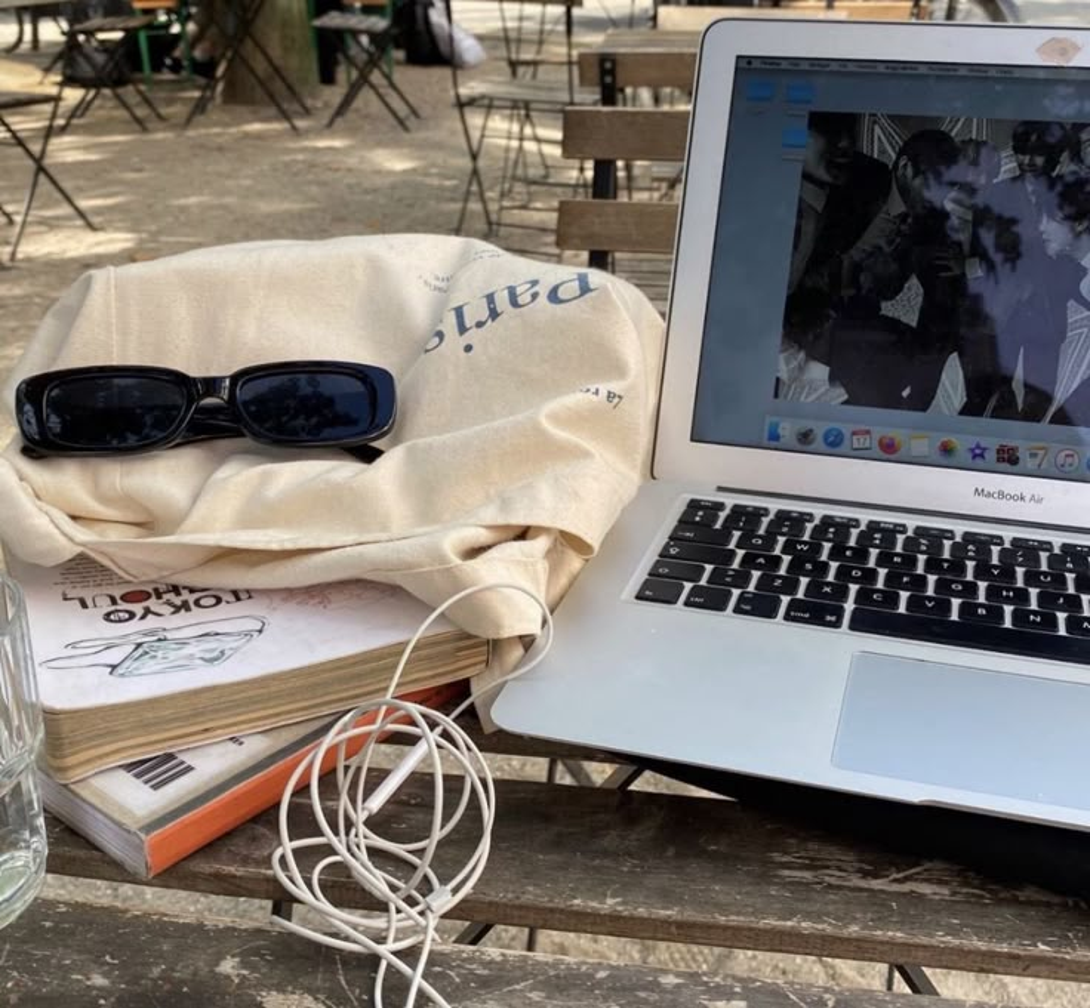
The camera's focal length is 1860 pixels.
1. Report the depth value at the orange book spine. [cm]
60.8 cm
2. Work out how far the book with illustrated cover seen at (212,659) is from the camera's viewpoint. [cm]
62.6 cm
3. Estimate the distance that separates the black sunglasses seen at (205,409) and the sunglasses lens seen at (113,412). [cm]
3.6 cm
4. Say which is nearer to the lens: the point at (724,842) or the sunglasses lens seen at (113,412).
the point at (724,842)
5. From this vantage point, how far off is the sunglasses frame? [cm]
73.3 cm
